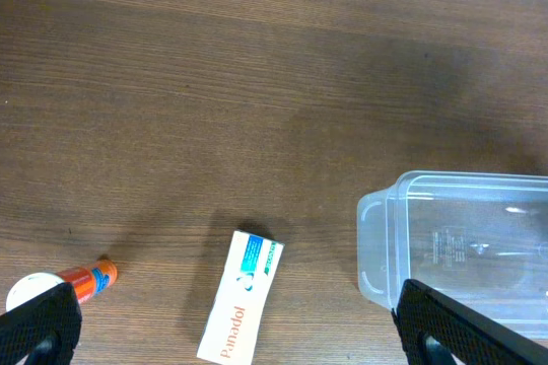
which way does the white cap located at (33, 284) need to move to get to the box located at (227, 343)? left or right? Right.
The box located at (227, 343) is where the white cap located at (33, 284) needs to go. Does it have to move closer to the camera or farther from the camera? Farther.
If the robot picked up the white cap located at (33, 284) and carried it over to the box located at (227, 343), would it move up or down in the image? Down.
